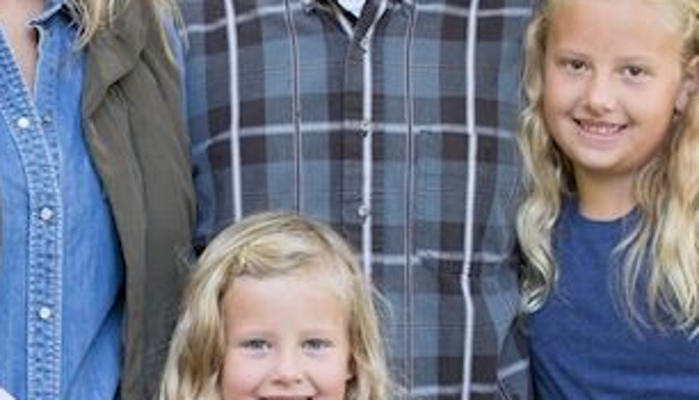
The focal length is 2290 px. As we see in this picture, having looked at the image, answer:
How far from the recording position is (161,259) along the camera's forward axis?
3.33 metres

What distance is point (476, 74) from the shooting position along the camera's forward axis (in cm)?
359

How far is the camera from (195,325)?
131 inches

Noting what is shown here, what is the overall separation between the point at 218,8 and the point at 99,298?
0.60 m

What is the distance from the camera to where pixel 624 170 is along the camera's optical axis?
359 centimetres

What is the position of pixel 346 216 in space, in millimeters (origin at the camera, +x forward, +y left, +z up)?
(3535, 5, -25)

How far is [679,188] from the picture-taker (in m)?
3.52

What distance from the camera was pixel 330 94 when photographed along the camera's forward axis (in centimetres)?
354

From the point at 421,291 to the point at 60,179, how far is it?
63cm

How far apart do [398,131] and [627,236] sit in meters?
0.39

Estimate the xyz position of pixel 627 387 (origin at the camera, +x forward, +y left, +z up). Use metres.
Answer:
(3.55, -0.42, -0.28)

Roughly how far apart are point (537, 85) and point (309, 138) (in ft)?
1.22

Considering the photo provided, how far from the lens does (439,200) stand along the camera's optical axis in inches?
140

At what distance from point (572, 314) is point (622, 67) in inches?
15.3

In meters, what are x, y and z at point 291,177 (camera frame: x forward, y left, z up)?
(3.54, 0.09, 0.04)

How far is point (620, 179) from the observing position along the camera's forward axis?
11.8ft

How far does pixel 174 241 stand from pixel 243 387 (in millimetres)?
235

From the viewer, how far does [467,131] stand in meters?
3.58
